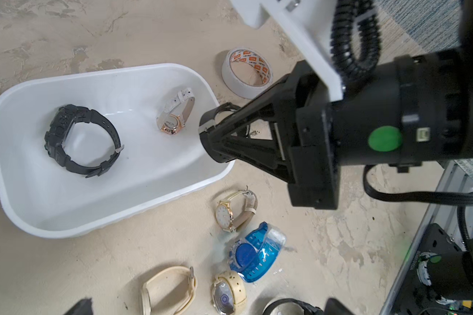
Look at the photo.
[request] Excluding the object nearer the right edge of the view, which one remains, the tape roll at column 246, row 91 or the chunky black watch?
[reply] The chunky black watch
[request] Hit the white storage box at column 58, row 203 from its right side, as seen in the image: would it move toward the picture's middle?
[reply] No
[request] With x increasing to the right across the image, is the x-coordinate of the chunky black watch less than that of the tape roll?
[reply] Yes
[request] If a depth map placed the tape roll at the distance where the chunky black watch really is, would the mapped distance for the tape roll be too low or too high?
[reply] Too low
